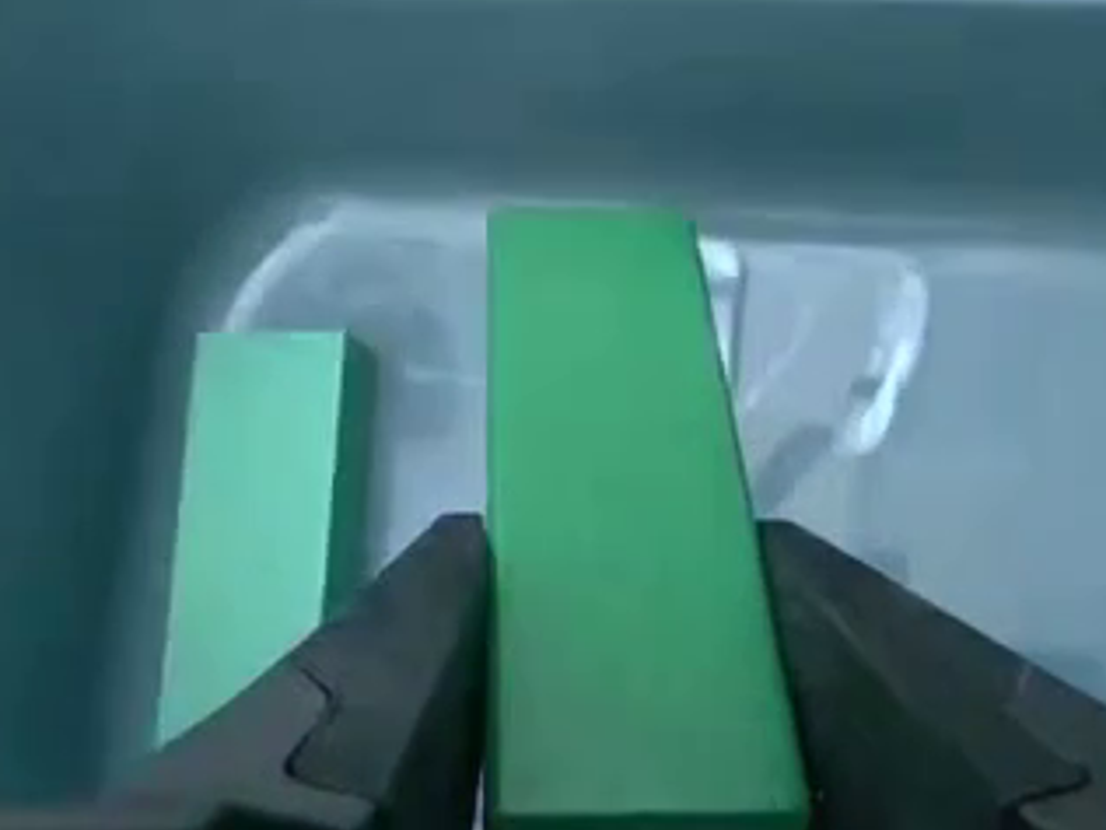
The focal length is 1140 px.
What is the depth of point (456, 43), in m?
0.150
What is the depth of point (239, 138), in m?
0.169
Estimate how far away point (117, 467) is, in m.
0.171
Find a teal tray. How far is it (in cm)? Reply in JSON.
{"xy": [26, 61], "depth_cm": 13.7}
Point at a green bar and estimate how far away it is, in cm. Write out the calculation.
Location: (617, 551)
Endpoints: (491, 549), (761, 549)
Span in the image = 761 - 491 = 270 px
Real span ≈ 2.3 cm
Depth = focal length × real span / span in the image = 1140 × 2.3 / 270 = 9.7 cm
